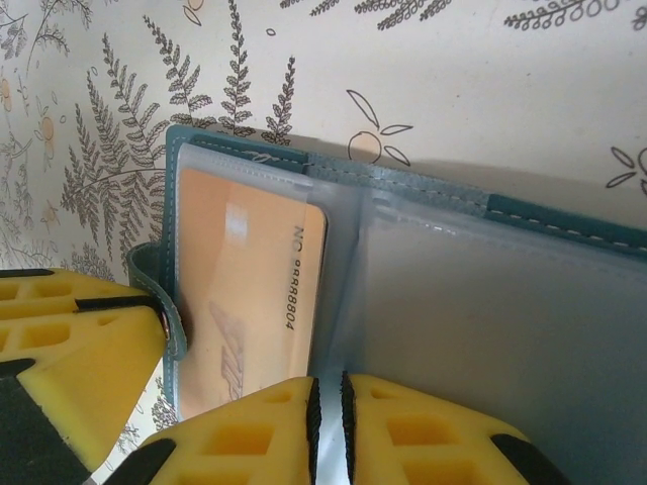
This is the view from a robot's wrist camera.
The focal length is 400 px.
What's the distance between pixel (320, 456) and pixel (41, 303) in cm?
8.8 centimeters
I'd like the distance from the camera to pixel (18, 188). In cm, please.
22.8 centimeters
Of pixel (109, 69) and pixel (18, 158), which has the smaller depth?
pixel (109, 69)
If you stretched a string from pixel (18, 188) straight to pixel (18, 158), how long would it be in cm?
1.9 centimeters
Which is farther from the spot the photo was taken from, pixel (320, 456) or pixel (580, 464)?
pixel (320, 456)
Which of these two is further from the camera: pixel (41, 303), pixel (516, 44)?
pixel (41, 303)
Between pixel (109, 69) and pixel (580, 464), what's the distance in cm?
18.1 centimeters
